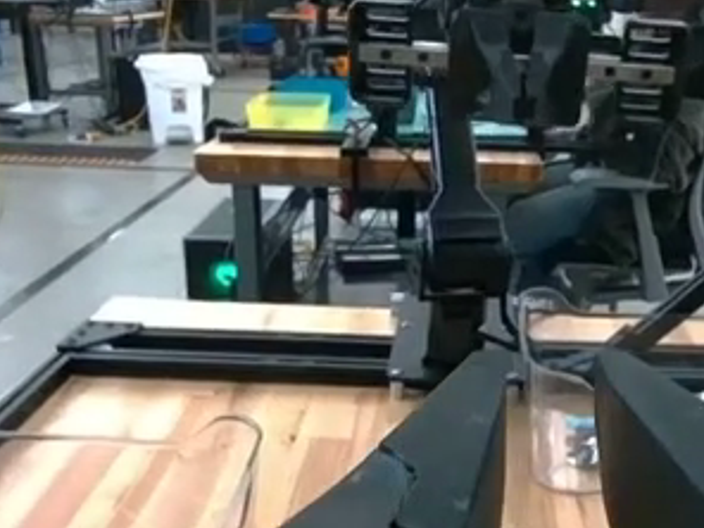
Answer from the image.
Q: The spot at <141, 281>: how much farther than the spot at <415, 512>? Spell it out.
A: three hundred nineteen centimetres
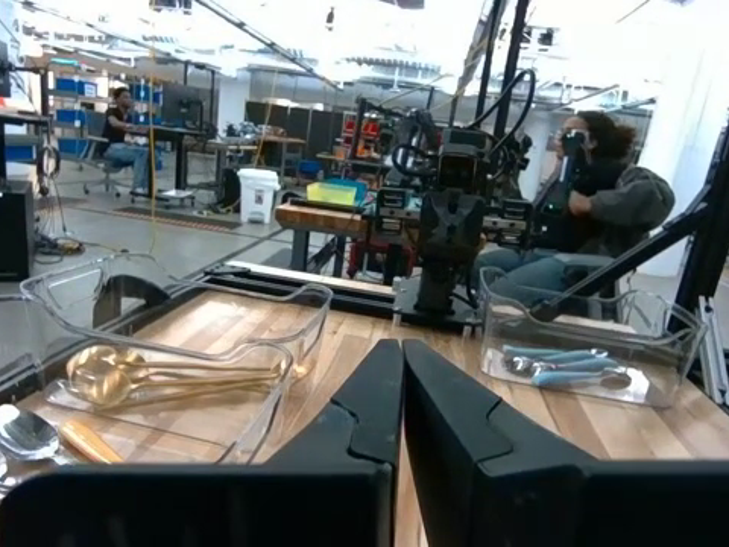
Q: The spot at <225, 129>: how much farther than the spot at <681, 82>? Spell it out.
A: ninety-six centimetres
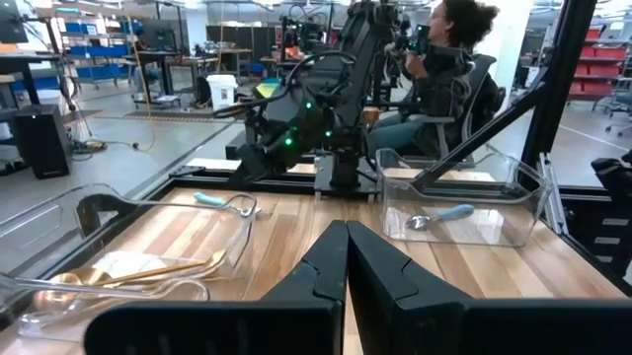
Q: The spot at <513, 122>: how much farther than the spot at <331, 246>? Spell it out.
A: fifty-two centimetres
